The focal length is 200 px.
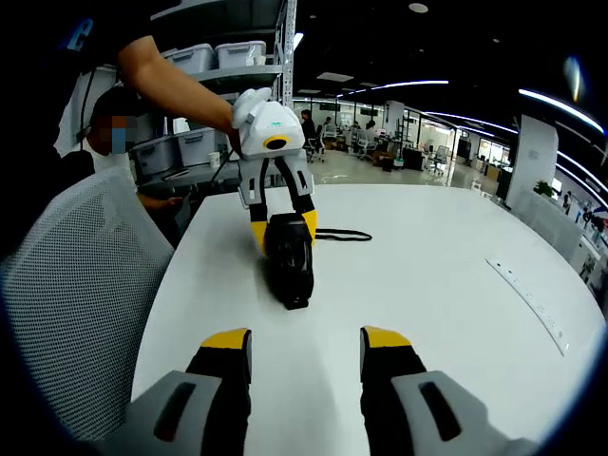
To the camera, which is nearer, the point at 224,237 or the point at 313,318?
the point at 313,318

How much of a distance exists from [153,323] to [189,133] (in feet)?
3.961

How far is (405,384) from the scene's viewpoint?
0.051 m

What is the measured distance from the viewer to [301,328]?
0.195 m

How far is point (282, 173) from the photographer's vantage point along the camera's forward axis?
0.266m

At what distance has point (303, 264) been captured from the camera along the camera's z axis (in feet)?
0.688

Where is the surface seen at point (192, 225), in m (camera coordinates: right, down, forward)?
(-0.247, -0.020, 0.378)

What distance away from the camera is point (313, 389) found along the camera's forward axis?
0.451ft

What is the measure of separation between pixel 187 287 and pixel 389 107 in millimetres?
6828

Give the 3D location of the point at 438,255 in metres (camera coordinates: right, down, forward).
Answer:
(0.235, 0.036, 0.307)

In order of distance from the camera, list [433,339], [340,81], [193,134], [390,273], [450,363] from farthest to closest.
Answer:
[340,81]
[193,134]
[390,273]
[433,339]
[450,363]

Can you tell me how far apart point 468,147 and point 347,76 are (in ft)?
14.215

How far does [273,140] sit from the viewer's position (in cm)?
20.0

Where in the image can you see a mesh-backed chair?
[76, 285]

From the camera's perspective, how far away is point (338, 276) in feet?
0.868

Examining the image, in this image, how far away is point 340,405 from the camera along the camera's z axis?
12.3cm

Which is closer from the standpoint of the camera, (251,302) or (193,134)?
(251,302)

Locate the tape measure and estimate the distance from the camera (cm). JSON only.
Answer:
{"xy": [290, 254], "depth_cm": 20.5}

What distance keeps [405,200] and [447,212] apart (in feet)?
0.457
